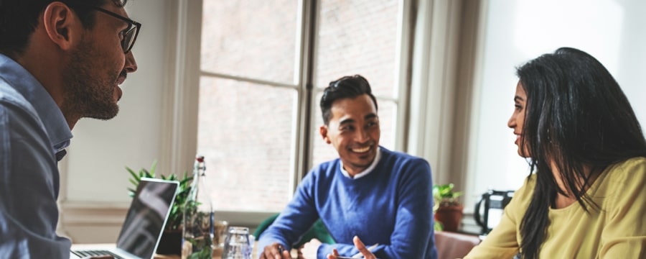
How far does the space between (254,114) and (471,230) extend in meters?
1.56

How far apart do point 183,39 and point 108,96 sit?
167cm

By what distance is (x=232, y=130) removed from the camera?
9.46 ft

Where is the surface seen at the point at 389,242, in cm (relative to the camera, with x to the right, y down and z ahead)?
(24, 41, 194)

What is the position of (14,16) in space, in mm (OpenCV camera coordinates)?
(-482, -177, 841)

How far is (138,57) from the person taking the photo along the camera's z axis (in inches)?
96.0

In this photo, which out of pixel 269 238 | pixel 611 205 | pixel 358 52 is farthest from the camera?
pixel 358 52

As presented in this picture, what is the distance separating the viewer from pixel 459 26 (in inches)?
140

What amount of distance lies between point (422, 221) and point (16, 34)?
1.34 meters

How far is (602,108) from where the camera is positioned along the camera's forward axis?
1.23 m

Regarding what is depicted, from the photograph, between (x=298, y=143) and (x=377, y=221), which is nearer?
(x=377, y=221)

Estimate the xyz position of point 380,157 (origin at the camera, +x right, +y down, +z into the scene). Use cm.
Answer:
(22, 11, 205)

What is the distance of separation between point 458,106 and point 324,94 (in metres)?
1.73

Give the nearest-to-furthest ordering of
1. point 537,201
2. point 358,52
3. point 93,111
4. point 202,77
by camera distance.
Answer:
point 93,111 → point 537,201 → point 202,77 → point 358,52

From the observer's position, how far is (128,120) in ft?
7.91

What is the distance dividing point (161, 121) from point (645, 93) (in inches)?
89.7

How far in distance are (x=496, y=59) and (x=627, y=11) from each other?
882 millimetres

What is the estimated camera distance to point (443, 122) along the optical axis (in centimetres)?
354

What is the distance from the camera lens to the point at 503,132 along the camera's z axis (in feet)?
11.0

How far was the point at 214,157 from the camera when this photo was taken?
111 inches

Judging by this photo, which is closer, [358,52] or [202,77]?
[202,77]

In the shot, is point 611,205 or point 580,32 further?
point 580,32

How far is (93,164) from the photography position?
2.33 meters
